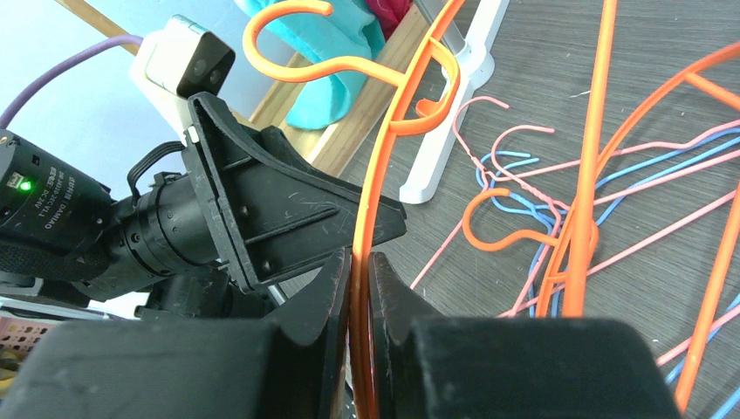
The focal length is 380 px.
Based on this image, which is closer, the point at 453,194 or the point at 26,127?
the point at 453,194

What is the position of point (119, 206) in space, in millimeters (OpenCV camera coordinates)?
(-150, -5, 228)

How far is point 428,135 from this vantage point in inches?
16.99

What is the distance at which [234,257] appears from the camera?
0.18m

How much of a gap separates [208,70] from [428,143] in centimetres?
26.3

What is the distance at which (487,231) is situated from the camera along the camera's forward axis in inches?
14.30

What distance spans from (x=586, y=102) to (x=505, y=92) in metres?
0.09

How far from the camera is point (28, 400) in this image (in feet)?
0.10

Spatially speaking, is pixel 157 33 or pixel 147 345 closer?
pixel 147 345

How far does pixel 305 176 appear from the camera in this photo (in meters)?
0.19

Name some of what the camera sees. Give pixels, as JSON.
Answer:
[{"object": "orange hanger", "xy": [382, 148]}]

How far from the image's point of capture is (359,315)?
11.5 cm

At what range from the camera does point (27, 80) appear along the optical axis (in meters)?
0.51

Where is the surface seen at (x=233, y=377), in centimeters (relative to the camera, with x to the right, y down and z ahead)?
(-1.2, 1.5, 3.4)

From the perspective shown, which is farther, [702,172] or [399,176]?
[399,176]

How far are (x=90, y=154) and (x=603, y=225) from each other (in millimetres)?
683

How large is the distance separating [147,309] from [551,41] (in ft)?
1.68

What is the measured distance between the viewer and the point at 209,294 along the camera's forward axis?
40.3 cm
